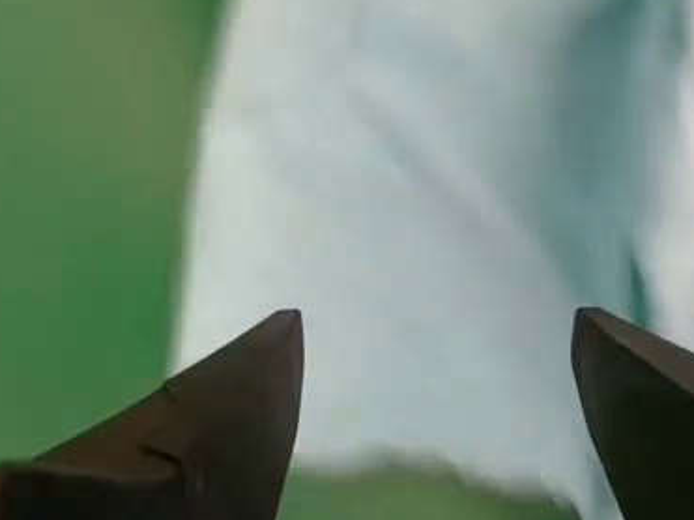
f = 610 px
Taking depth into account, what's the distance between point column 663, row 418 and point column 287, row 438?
It comes to 5.3 cm.
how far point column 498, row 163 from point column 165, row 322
Somewhere around 12.4 cm.
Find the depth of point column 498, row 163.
Point column 498, row 163 sits about 21.4 cm away.
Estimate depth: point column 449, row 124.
Close to 21.1 cm.
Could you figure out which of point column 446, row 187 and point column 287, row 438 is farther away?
Point column 446, row 187 is farther.
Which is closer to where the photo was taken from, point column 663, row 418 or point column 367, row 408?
Point column 663, row 418 sits closer.
